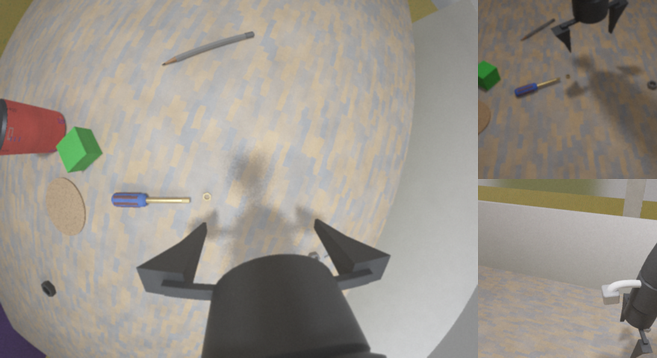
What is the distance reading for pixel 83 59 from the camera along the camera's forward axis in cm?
19.1

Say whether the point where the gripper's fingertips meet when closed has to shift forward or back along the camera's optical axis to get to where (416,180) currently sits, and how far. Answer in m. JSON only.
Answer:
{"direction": "forward", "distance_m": 0.214}

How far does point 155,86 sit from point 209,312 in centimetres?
25.3

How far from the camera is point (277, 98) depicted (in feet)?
0.792

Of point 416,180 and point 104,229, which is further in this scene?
point 416,180

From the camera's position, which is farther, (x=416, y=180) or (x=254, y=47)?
(x=416, y=180)

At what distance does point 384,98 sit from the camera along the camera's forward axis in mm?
266

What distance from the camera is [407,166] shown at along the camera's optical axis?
1.382ft

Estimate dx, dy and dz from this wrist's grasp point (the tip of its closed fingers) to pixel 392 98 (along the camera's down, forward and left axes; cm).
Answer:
(-19.8, 10.8, -27.9)

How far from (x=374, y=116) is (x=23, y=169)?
25.12 inches

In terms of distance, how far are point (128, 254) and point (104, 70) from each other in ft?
0.900

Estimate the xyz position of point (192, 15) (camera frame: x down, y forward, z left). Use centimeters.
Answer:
(-24.2, 20.8, 6.8)

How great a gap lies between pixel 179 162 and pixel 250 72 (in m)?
0.151

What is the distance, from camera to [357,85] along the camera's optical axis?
25.5cm

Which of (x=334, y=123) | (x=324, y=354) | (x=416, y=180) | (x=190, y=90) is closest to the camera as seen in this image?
(x=324, y=354)

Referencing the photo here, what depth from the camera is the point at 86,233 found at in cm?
22.6

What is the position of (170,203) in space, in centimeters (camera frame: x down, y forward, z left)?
(3.3, 24.0, 9.0)

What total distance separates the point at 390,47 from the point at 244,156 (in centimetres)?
41.2

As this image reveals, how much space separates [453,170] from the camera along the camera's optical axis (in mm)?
260

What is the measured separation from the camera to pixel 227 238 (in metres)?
0.257

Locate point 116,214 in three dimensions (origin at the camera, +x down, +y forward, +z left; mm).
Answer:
(50, 231, 171)

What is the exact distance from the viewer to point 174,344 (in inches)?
10.78

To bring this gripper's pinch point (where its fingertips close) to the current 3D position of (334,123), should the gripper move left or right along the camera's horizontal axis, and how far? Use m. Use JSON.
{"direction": "right", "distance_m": 0.124}

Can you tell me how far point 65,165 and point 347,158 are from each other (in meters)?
0.397

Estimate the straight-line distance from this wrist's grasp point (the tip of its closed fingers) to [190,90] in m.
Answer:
0.186

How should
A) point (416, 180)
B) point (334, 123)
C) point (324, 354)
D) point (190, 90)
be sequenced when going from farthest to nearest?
point (416, 180) > point (334, 123) > point (190, 90) > point (324, 354)
